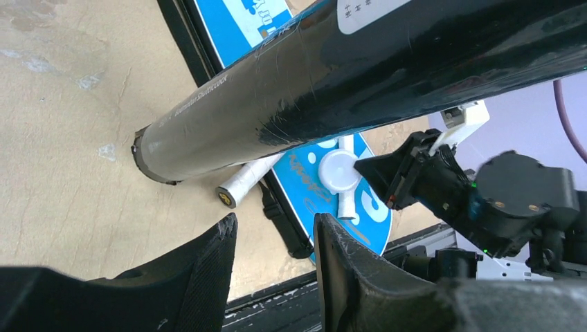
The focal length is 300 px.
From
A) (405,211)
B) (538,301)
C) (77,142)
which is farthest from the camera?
(405,211)

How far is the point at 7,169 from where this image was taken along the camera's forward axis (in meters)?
0.238

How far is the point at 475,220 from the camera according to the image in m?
0.269

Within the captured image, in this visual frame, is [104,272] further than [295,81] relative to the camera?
Yes

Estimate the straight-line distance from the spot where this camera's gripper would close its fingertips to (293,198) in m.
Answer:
0.277

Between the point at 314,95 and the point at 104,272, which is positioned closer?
the point at 314,95

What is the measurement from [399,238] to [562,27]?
23.83 inches

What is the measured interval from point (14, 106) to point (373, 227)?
1.640 feet

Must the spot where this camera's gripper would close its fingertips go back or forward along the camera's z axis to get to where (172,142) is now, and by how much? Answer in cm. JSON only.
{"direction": "forward", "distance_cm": 9.3}

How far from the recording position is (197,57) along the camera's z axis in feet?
1.186

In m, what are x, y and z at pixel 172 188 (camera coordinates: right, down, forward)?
(-0.137, 0.021, 0.325)

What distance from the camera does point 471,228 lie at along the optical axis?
29.4cm

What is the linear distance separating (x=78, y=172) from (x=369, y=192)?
439 millimetres

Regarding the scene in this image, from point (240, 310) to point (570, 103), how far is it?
780mm

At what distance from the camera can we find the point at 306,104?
0.133 metres

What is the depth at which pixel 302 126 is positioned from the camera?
0.146 metres

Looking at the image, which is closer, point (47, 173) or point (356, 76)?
point (356, 76)

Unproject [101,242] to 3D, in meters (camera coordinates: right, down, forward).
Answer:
(-0.183, 0.068, 0.274)

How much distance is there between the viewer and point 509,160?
0.249 metres

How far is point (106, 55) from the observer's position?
11.71 inches

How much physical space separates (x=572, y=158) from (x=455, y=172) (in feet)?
1.727

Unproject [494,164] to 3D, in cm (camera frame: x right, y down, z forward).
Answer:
(16.7, -0.4, 25.1)

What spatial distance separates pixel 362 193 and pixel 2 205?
1.530ft

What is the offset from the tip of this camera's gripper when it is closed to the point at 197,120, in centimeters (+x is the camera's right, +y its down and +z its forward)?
(-6.1, -5.8, 5.5)

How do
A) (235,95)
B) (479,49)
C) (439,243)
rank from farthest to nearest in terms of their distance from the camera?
1. (439,243)
2. (235,95)
3. (479,49)

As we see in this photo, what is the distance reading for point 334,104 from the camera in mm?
126

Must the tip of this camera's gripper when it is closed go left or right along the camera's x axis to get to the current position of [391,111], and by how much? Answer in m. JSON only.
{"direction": "right", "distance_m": 0.045}
